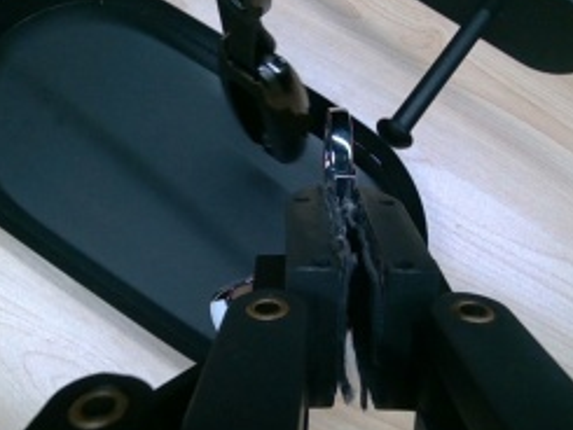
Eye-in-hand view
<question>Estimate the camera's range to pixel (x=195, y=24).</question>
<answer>31.2 cm</answer>
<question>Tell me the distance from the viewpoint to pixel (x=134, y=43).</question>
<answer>31.7 cm</answer>
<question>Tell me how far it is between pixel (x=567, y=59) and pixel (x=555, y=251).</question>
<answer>21.0 cm</answer>
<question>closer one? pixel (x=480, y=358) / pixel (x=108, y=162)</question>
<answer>pixel (x=480, y=358)</answer>
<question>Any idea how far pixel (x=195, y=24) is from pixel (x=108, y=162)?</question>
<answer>9.9 cm</answer>
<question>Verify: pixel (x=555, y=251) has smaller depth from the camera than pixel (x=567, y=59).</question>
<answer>no</answer>
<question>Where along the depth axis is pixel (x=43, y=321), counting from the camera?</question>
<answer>28.9 cm</answer>
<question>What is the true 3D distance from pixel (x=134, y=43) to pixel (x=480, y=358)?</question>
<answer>30.7 cm</answer>
